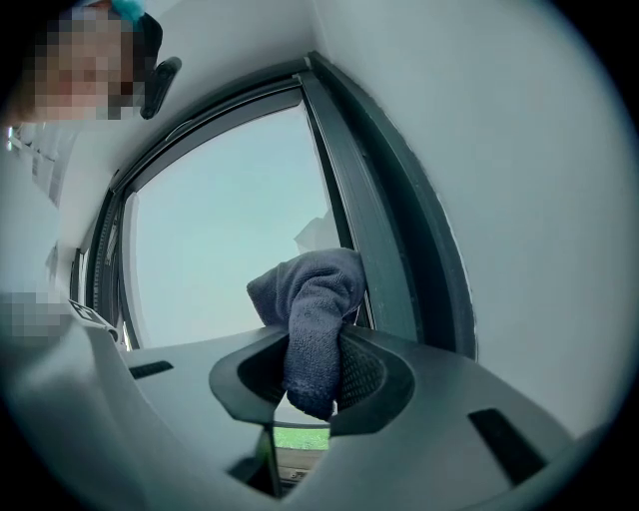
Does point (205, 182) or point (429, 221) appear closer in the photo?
point (429, 221)

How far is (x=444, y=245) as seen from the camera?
3.27 inches

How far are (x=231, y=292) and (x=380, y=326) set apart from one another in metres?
0.313

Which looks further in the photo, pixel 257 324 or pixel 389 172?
pixel 257 324

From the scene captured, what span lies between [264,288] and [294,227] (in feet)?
0.661

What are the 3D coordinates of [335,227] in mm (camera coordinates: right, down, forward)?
(27, -37, 227)

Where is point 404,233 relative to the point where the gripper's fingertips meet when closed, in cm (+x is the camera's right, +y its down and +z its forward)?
(7.5, -6.8, 0.3)

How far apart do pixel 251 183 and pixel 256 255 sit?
173 millimetres

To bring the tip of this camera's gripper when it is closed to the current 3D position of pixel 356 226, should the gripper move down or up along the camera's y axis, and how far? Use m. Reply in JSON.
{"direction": "up", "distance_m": 0.074}

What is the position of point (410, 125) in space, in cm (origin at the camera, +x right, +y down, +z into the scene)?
(7.5, -10.3, 9.0)

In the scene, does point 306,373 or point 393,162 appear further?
point 393,162

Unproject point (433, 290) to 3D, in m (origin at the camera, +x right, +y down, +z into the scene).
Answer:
(0.080, 0.028, 0.088)

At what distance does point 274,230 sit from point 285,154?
0.618 feet

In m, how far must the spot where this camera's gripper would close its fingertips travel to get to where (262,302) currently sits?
0.039

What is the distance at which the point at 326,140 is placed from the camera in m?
0.146

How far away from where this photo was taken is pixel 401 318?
98 millimetres

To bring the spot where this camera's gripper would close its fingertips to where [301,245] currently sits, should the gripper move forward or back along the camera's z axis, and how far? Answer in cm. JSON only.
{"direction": "forward", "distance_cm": 16.6}

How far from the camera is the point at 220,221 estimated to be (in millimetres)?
318

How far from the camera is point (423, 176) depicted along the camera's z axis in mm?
94

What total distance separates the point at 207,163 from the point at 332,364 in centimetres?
52.8

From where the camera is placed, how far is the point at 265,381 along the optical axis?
0.066m

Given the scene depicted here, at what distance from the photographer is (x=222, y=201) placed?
0.322 m

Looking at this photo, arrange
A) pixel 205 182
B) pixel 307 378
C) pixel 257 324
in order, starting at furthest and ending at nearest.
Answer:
1. pixel 205 182
2. pixel 257 324
3. pixel 307 378

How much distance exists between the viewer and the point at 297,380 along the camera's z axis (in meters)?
0.075

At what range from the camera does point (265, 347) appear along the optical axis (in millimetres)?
67

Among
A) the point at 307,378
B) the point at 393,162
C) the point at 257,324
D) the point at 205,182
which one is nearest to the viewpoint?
the point at 307,378

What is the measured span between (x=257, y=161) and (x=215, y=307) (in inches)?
14.44
